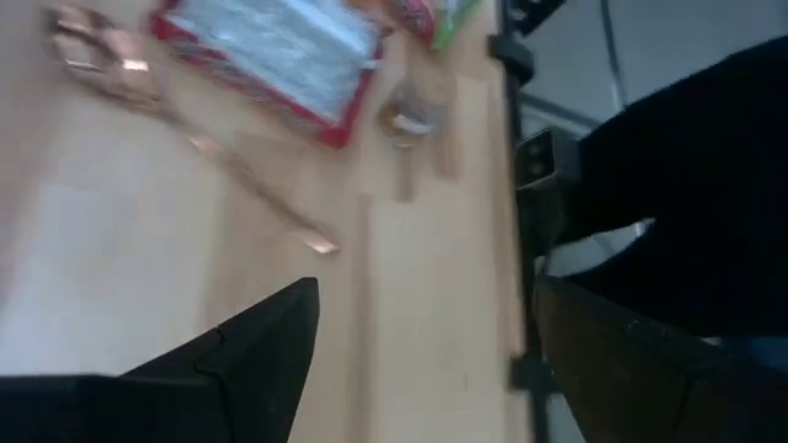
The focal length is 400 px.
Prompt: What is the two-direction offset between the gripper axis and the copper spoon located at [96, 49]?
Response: left by 17.8 centimeters, up by 7.2 centimeters

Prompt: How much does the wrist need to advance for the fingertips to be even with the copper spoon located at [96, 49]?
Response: 14.4 centimeters

